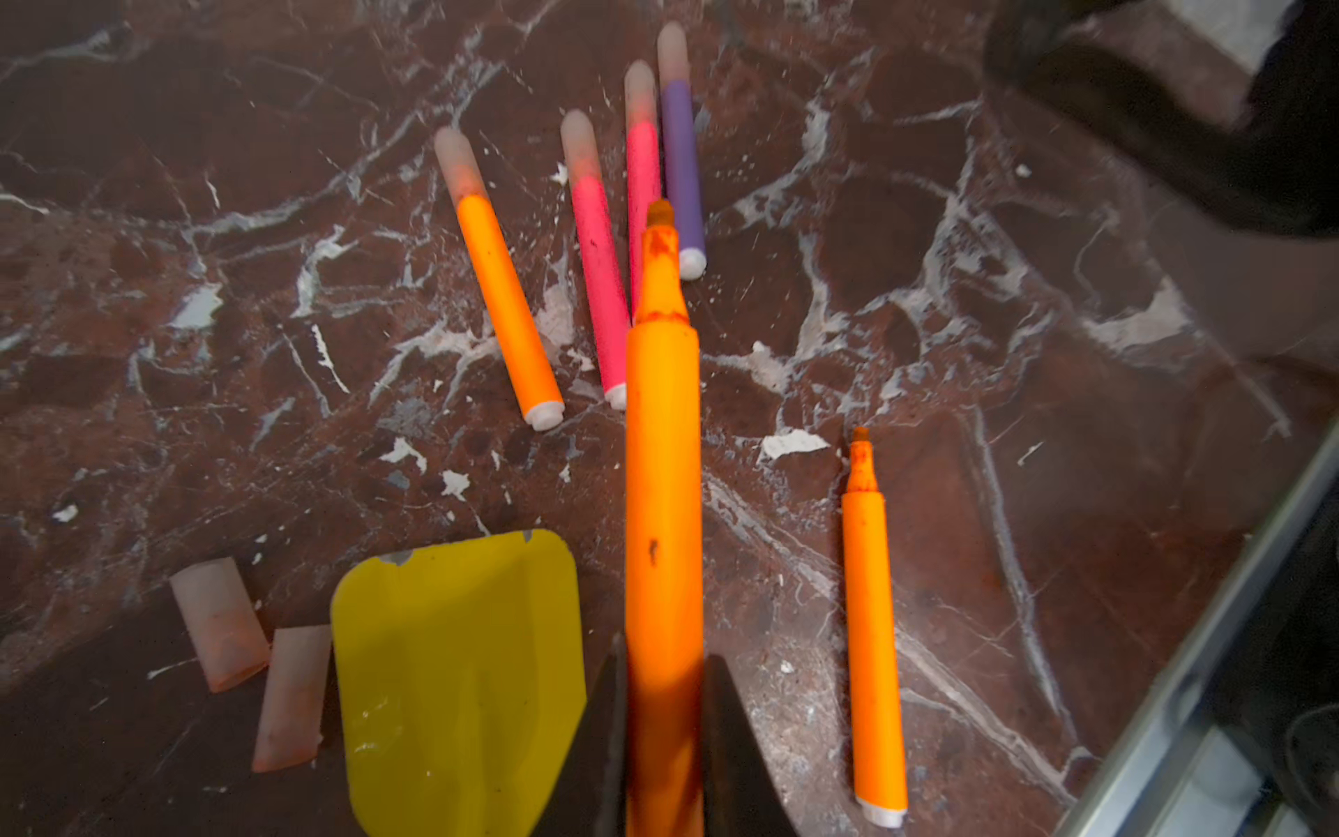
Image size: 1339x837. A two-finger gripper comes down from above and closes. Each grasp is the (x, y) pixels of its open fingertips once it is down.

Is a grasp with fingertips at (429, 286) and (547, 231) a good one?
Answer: Yes

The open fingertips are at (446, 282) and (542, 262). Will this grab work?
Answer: Yes

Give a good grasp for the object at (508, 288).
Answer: [[454, 291], [540, 264]]

